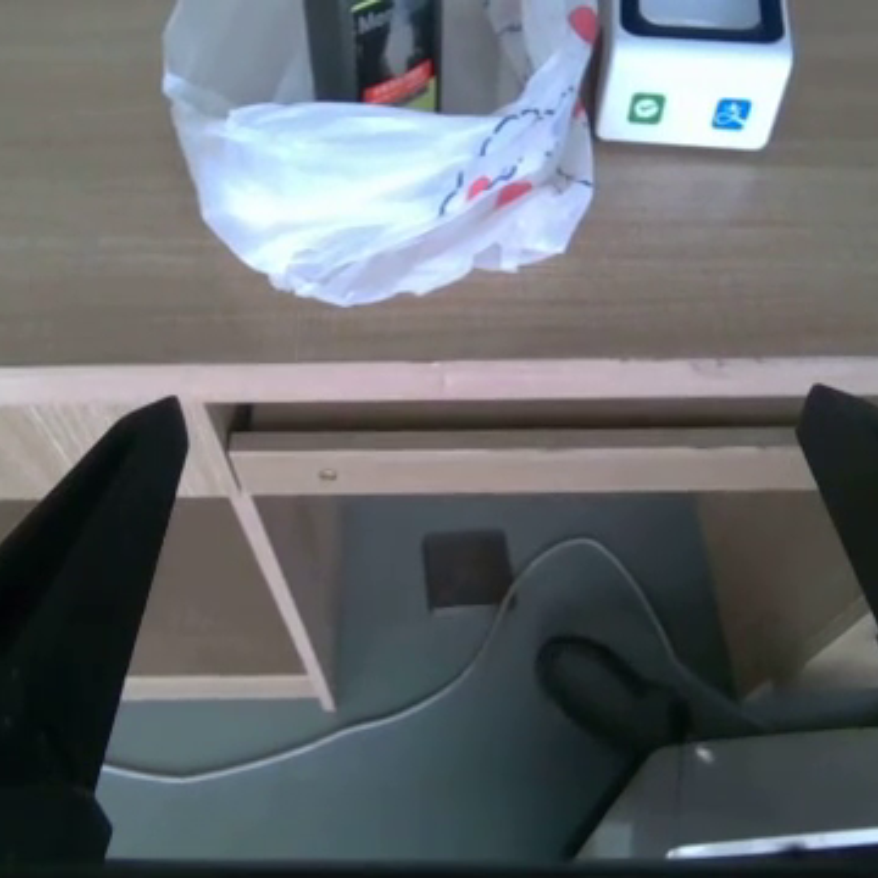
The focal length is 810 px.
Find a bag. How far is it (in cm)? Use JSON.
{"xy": [369, 198], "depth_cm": 31.9}
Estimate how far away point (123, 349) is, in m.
0.35
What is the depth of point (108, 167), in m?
0.42
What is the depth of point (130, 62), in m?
0.47
